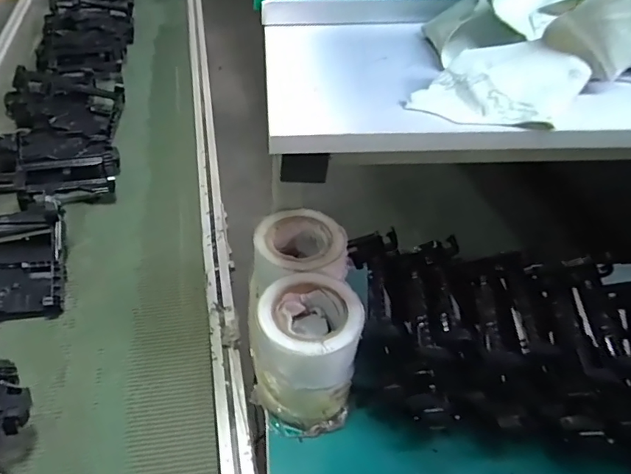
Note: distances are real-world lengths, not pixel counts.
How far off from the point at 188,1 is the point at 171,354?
1235mm

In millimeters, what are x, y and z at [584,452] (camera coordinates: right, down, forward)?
(299, 245, 606)

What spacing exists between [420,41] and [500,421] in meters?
0.415

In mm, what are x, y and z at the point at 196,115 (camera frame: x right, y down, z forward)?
(-271, -273, 1133)

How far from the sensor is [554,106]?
430 millimetres

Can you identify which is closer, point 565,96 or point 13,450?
point 565,96

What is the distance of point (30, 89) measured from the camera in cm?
102.8

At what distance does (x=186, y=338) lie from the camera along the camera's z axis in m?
0.715

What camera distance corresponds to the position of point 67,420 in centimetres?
61.3

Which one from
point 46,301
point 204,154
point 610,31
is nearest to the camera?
point 610,31

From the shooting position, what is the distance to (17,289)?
2.283ft

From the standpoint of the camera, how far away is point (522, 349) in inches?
22.93

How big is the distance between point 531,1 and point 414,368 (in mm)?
357

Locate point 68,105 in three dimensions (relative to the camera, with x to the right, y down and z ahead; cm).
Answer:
(-52.1, -27.7, 102.0)

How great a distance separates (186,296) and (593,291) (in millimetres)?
550

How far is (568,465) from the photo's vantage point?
612 mm

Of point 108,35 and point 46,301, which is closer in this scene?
point 46,301

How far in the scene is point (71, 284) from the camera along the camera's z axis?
0.760 m

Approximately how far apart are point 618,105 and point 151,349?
0.638 metres

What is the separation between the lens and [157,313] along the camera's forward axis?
74.4cm

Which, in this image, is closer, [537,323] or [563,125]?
[537,323]

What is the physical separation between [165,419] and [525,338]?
0.447m

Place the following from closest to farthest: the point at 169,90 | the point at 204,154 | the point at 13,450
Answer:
the point at 13,450 → the point at 204,154 → the point at 169,90
